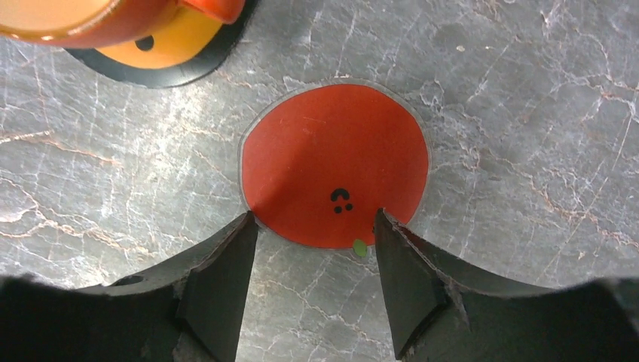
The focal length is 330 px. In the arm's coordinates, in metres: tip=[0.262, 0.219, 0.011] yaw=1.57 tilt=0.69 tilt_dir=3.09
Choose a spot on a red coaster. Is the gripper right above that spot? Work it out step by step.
Red coaster: pixel (336, 152)
Where the gripper would land: (314, 216)
Error right in the picture ≈ 0.010 m
Error up in the picture ≈ 0.030 m
Picture right, in the arm's axes = (cos(yaw), sin(yaw)) = (cos(1.57), sin(1.57)) = (0.001, 1.000)
Picture up, in the arm's axes = (-sin(yaw), cos(yaw)) = (-1.000, 0.001)
Move = error right * picture right + error up * picture up = 0.010 * (0.001, 1.000) + 0.030 * (-1.000, 0.001) = (-0.030, 0.010) m
Goal = tip + move = (0.262, 0.219) + (-0.030, 0.010) = (0.232, 0.229) m
Length of the move = sqrt((-0.030)^2 + 0.010^2) = 0.032 m
Lined up (within 0.02 m)? 0.032 >= 0.02, so no
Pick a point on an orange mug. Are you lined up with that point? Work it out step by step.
Orange mug: pixel (60, 23)
Where the gripper would land: (314, 216)
Error right in the picture ≈ -0.064 m
Error up in the picture ≈ 0.069 m
Picture right, in the arm's axes = (cos(yaw), sin(yaw)) = (cos(1.57), sin(1.57)) = (0.001, 1.000)
Picture up, in the arm's axes = (-sin(yaw), cos(yaw)) = (-1.000, 0.001)
Move = error right * picture right + error up * picture up = -0.064 * (0.001, 1.000) + 0.069 * (-1.000, 0.001) = (-0.069, -0.064) m
Goal = tip + move = (0.262, 0.219) + (-0.069, -0.064) = (0.193, 0.155) m
Length of the move = sqrt((-0.069)^2 + (-0.064)^2) = 0.094 m
Lined up (within 0.02 m)? 0.094 >= 0.02, so no
